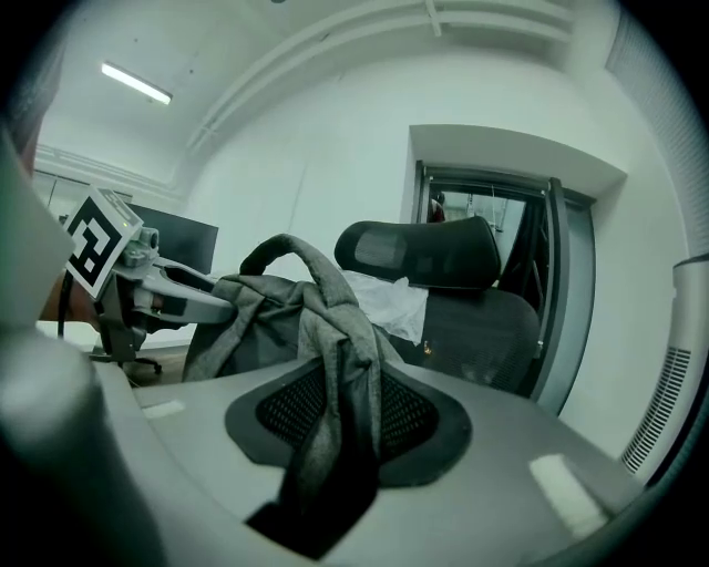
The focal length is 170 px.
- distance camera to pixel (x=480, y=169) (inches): 29.4
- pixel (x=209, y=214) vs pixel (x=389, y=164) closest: pixel (x=389, y=164)
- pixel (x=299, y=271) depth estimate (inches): 32.2
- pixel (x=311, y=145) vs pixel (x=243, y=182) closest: pixel (x=311, y=145)
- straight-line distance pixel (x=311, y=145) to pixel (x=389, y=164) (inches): 23.5
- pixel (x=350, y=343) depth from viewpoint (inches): 4.1
